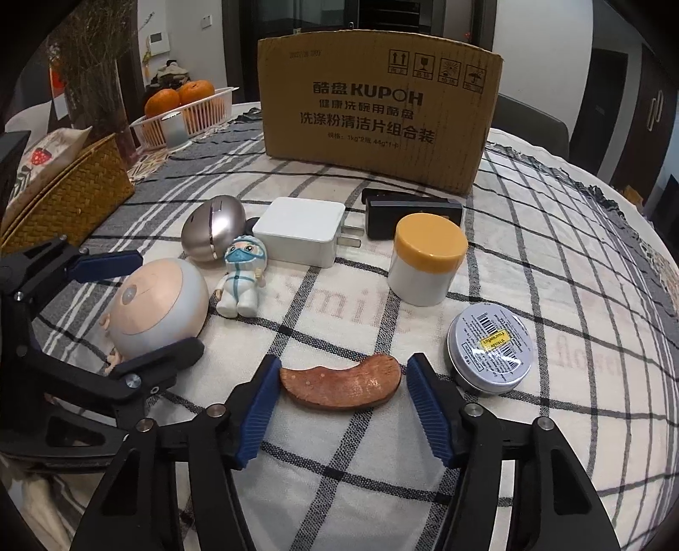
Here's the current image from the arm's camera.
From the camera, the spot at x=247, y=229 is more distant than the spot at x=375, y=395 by 7.2 centimeters.
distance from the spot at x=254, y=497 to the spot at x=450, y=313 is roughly 14.2 centimeters
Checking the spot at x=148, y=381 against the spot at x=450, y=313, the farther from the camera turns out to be the spot at x=450, y=313.
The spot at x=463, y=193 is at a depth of 22.5 centimeters.
